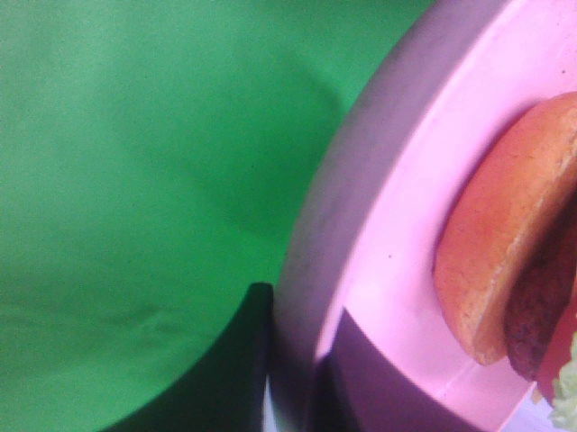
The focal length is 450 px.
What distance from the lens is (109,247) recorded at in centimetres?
21.5

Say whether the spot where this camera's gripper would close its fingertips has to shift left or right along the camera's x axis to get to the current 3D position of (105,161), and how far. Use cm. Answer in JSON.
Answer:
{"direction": "left", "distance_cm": 8.1}

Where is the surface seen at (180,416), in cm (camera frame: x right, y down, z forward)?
(-1.5, 3.0, 6.2)

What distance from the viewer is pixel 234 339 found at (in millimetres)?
87

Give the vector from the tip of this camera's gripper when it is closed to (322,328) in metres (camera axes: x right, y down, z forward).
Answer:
(0.006, -0.007, -0.036)

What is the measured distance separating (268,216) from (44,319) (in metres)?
0.13

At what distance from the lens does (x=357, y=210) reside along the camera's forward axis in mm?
75

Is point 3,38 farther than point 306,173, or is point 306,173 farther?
point 306,173

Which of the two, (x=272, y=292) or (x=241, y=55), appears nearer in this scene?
(x=272, y=292)

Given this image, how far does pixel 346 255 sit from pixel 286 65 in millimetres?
201

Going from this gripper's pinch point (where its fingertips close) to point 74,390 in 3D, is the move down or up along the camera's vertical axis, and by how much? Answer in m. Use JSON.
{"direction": "down", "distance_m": 0.063}

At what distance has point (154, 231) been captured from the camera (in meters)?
0.23

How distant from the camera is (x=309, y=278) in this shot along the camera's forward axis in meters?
0.08

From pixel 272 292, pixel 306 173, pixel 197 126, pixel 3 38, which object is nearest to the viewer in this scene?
pixel 272 292

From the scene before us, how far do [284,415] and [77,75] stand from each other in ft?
0.51

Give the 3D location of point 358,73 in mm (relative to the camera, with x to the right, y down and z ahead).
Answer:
(47, -85, 302)

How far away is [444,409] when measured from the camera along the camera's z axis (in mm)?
67

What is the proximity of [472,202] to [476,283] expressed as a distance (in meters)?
0.02

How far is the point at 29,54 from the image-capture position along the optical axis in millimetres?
169

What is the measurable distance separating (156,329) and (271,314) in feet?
0.56

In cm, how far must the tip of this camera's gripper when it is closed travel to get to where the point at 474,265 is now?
5.9

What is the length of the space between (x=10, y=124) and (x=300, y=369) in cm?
15.0

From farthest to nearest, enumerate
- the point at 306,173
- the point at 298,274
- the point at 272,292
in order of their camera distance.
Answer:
1. the point at 306,173
2. the point at 272,292
3. the point at 298,274

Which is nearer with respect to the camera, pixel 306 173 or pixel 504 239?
pixel 504 239

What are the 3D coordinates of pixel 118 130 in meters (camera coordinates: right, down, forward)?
(-0.075, -0.031, 0.200)

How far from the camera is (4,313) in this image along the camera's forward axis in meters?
0.19

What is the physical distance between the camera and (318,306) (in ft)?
0.27
